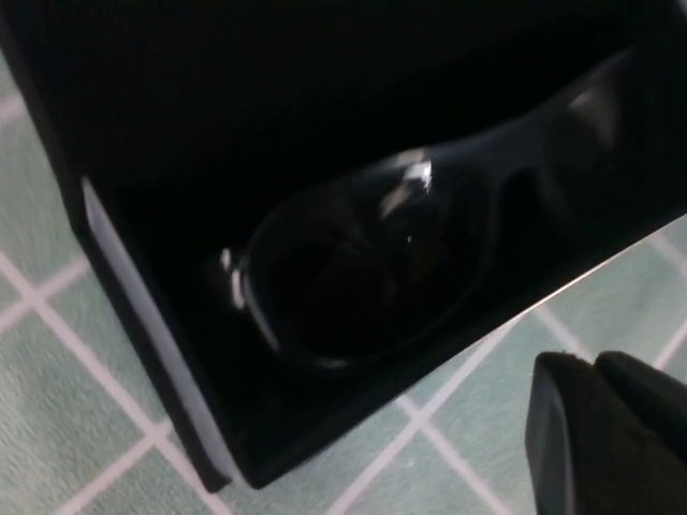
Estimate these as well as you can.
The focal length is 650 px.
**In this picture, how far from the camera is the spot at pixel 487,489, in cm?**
I'd estimate 18.7 centimetres.

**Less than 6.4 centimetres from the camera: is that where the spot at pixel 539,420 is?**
No.

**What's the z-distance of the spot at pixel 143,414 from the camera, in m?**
Maybe 0.165 metres.

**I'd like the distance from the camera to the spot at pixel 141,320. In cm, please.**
Its depth is about 16.5 centimetres.

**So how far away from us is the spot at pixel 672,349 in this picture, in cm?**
The spot at pixel 672,349 sits about 21.5 centimetres away.

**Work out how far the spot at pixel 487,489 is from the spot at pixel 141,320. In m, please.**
0.108 metres

